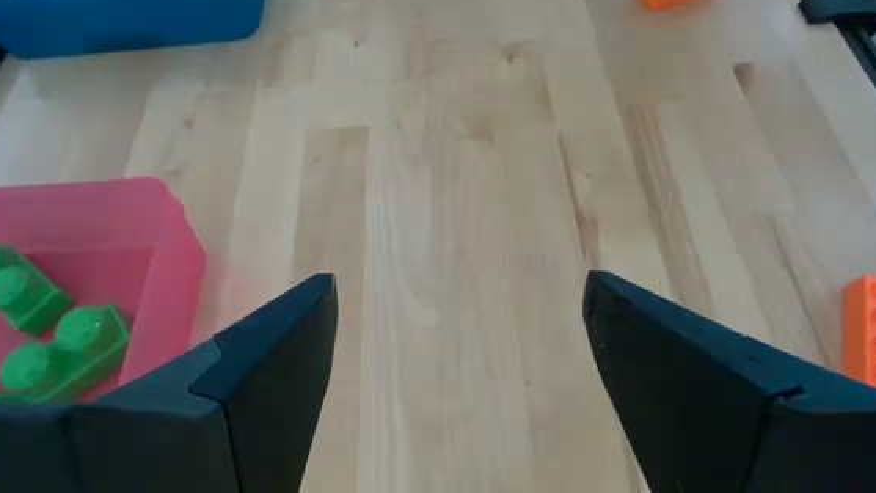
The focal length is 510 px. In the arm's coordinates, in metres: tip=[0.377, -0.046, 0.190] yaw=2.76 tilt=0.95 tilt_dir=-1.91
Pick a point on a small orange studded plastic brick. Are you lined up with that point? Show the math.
Small orange studded plastic brick: pixel (875, 297)
Going straight down, the gripper lands at: (460, 455)
Error right in the image ≈ 0.228 m
Error up in the image ≈ 0.070 m
Image right, in the arm's axes = (cos(yaw), sin(yaw)) = (cos(2.76), sin(2.76)) = (-0.928, 0.372)
Image up, in the arm's axes = (-sin(yaw), cos(yaw)) = (-0.372, -0.928)
Move = error right * image right + error up * image up = 0.228 * (-0.928, 0.372) + 0.070 * (-0.372, -0.928) = (-0.238, 0.020) m
Target = tip + move = (0.377, -0.046) + (-0.238, 0.020) = (0.139, -0.026) m
Length of the move = sqrt((-0.238)^2 + 0.020^2) = 0.239 m
Lined up (within 0.02 m)? 0.239 >= 0.02, so no
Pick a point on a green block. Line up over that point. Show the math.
Green block: pixel (49, 372)
Going straight down, the gripper lands at: (460, 455)
Error right in the image ≈ -0.226 m
Error up in the image ≈ 0.041 m
Image right, in the arm's axes = (cos(yaw), sin(yaw)) = (cos(2.76), sin(2.76)) = (-0.928, 0.372)
Image up, in the arm's axes = (-sin(yaw), cos(yaw)) = (-0.372, -0.928)
Move = error right * image right + error up * image up = -0.226 * (-0.928, 0.372) + 0.041 * (-0.372, -0.928) = (0.194, -0.122) m
Target = tip + move = (0.377, -0.046) + (0.194, -0.122) = (0.571, -0.168) m
Length of the move = sqrt(0.194^2 + (-0.122)^2) = 0.229 m
Lined up to begin with (within 0.02 m)? 0.229 >= 0.02, so no
